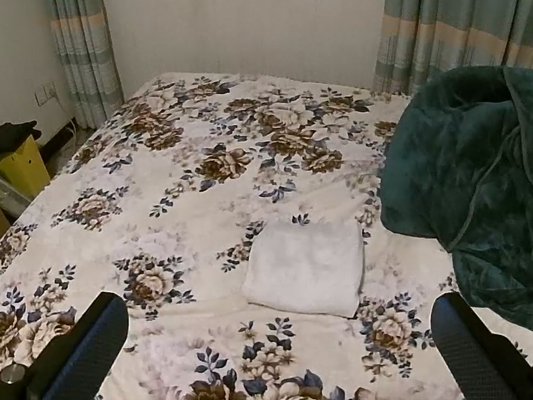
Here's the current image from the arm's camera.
Q: Depth to the dark green plush blanket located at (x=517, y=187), please. Give it in inches. Round it.
A: The camera is 27 inches from the dark green plush blanket.
Q: Depth to the flowered bed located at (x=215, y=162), please. Give it in inches. Round it.
A: The camera is 36 inches from the flowered bed.
Q: Depth to the white garment, please. Give it in inches. Round it.
A: The camera is 26 inches from the white garment.
Q: Estimate the white garment's real width, not how big it looks in the image. Give it in inches. Round it.
A: Around 9 inches, I'd say.
